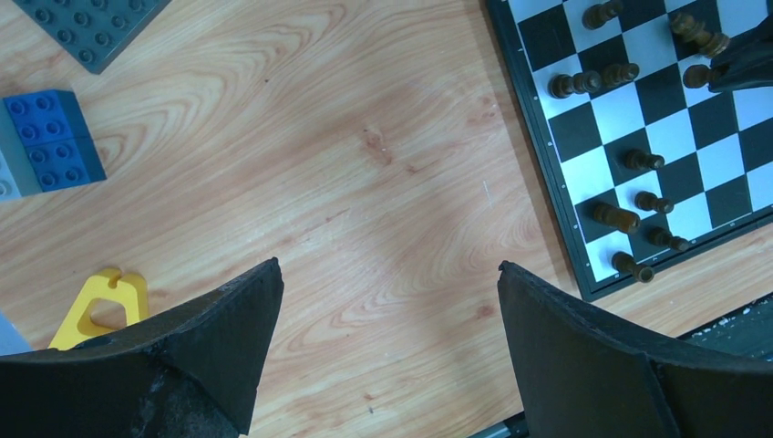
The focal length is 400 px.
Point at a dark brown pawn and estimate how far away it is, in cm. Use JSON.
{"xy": [623, 264], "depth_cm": 31.4}
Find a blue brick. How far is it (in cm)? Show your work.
Pixel: (46, 116)
Endpoints: (42, 92), (50, 141)
Span in pixels = √((50 - 42)² + (141 - 92)²) = 50 px
Actual span ≈ 3.2 cm
Depth = focal length · actual span / span in pixels = 400 · 3.2 / 50 = 25.6 cm
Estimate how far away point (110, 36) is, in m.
0.262
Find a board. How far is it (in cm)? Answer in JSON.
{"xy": [704, 128], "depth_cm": 30.4}
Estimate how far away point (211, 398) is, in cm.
9.0
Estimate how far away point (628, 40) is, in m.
0.283
